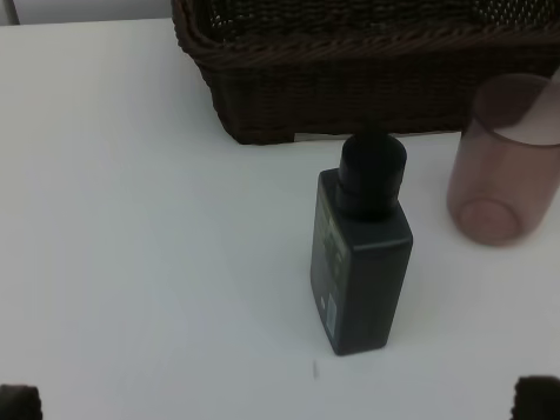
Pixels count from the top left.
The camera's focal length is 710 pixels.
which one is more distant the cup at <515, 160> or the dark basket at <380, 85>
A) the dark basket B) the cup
A
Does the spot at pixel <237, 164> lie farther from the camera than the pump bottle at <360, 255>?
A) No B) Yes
B
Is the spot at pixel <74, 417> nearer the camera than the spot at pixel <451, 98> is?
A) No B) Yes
B
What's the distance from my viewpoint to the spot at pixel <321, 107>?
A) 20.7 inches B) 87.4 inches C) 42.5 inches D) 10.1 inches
A
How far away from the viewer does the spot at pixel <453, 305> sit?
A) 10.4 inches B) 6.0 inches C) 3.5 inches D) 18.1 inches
D
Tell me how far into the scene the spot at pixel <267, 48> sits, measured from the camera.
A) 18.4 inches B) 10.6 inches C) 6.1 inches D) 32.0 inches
A
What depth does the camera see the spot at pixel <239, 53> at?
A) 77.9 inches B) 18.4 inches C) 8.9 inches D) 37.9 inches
B
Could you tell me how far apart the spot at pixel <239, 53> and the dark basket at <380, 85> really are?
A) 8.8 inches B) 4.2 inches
B
